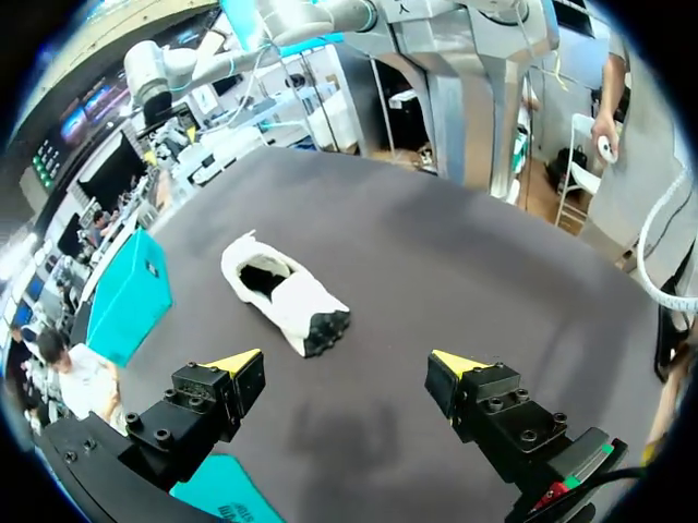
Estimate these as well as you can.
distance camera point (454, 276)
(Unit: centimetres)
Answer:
About 31 cm
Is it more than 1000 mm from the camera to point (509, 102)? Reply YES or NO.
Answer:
NO
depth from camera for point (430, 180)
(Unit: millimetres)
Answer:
About 463 mm
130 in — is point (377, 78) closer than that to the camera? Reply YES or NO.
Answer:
YES
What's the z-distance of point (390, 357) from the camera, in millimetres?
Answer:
About 270 mm
